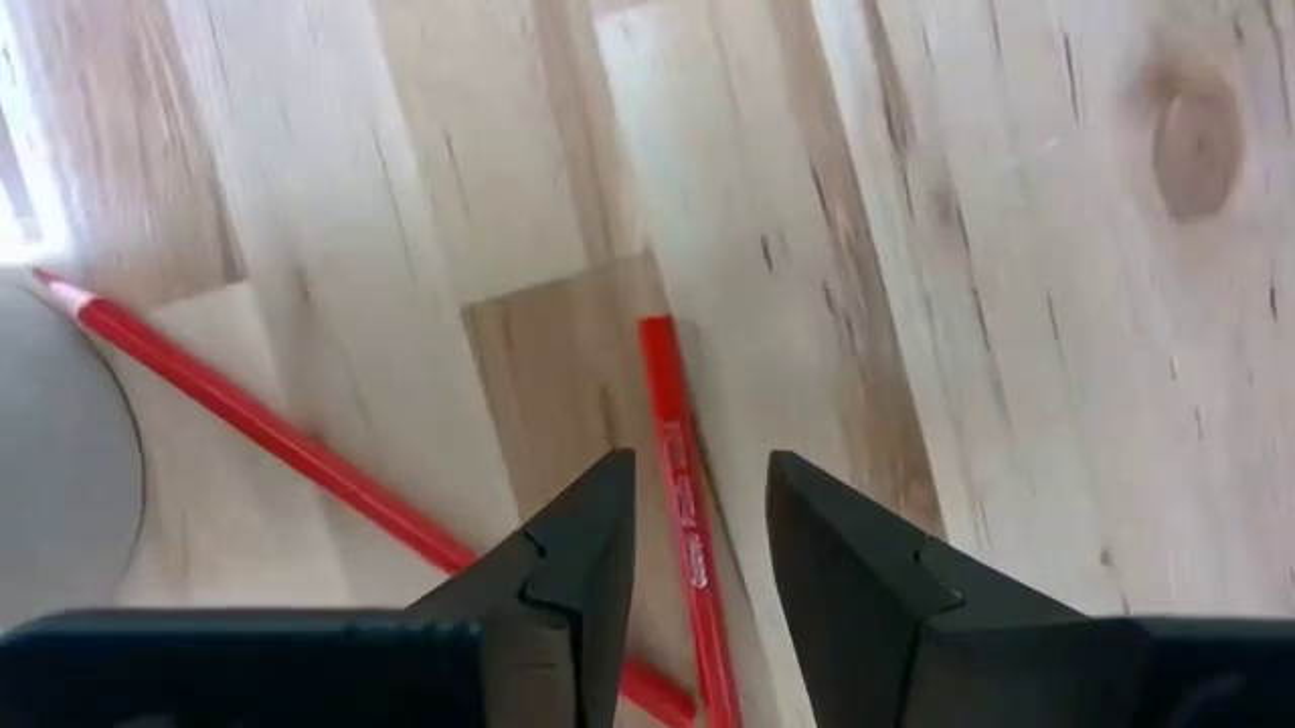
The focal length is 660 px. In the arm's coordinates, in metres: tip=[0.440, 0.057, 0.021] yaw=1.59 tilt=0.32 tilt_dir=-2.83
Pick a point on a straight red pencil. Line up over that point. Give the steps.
Straight red pencil: at (102, 314)
Where the gripper would land: (713, 452)
Error right in the picture ≈ -0.135 m
Error up in the picture ≈ 0.031 m
Picture right, in the arm's axes = (cos(yaw), sin(yaw)) = (cos(1.59), sin(1.59)) = (-0.019, 1.000)
Picture up, in the arm's axes = (-sin(yaw), cos(yaw)) = (-1.000, -0.019)
Move = error right × picture right + error up × picture up = -0.135 × (-0.019, 1.000) + 0.031 × (-1.000, -0.019) = (-0.028, -0.136) m
Goal = tip + move = (0.440, 0.057) + (-0.028, -0.136) = (0.412, -0.079) m
Length of the move = √((-0.028)² + (-0.136)²) = 0.139 m
Lined up before moving (within 0.02 m)? 0.139 ≥ 0.02, so no
